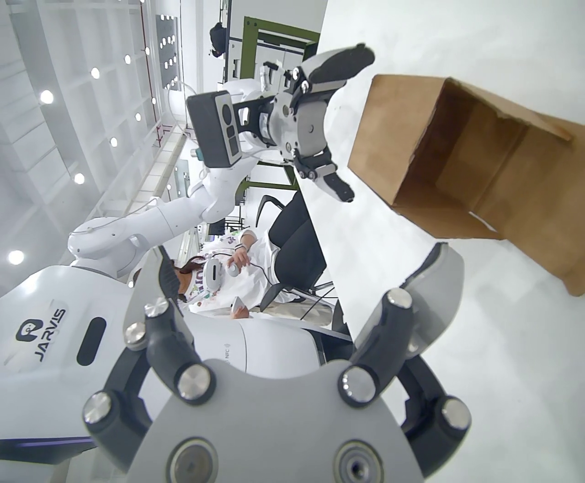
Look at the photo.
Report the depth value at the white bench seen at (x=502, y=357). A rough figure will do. 15 cm
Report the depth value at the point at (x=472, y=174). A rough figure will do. 17 cm
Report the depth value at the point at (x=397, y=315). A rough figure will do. 7 cm
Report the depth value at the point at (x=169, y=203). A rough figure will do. 53 cm
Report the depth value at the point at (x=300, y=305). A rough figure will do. 101 cm
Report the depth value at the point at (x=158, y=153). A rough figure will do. 564 cm
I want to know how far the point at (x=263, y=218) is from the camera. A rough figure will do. 117 cm
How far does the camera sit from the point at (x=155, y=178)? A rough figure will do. 537 cm
